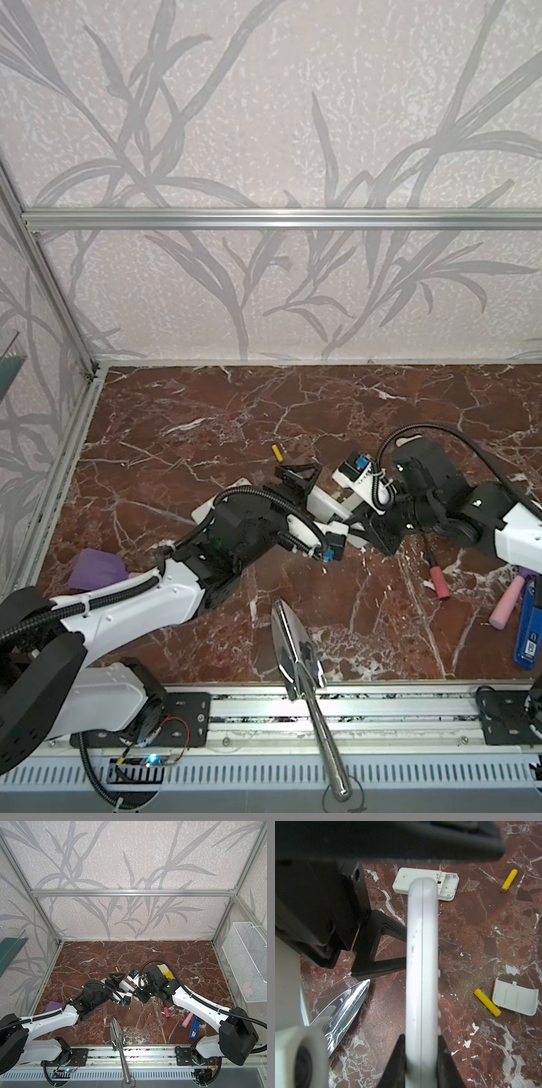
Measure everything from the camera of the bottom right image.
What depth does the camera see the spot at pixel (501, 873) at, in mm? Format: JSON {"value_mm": 277}
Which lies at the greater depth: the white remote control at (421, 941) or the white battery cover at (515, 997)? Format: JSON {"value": "white battery cover"}
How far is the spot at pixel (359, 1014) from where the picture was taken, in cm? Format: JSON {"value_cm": 26.9}
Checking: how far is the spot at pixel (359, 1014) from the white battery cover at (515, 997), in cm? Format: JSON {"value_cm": 25.2}
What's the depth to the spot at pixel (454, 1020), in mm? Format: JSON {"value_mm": 225}
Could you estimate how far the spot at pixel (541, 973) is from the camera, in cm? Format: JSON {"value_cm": 21.1}
